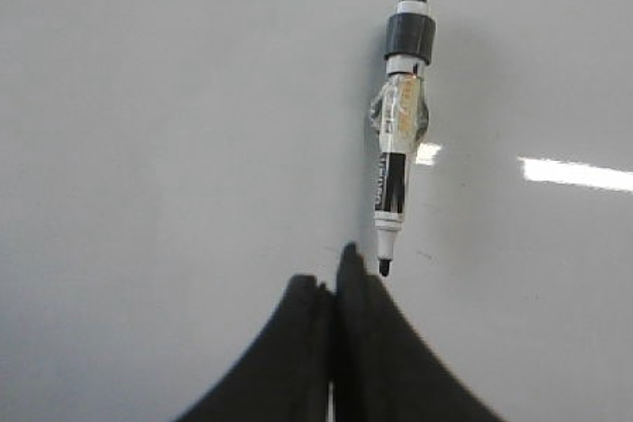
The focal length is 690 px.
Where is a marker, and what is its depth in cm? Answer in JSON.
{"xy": [401, 129], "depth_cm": 33.1}
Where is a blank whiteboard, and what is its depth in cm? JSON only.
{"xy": [99, 141], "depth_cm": 36.0}
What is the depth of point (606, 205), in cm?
35.3
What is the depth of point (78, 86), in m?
0.362
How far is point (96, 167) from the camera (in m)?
0.359
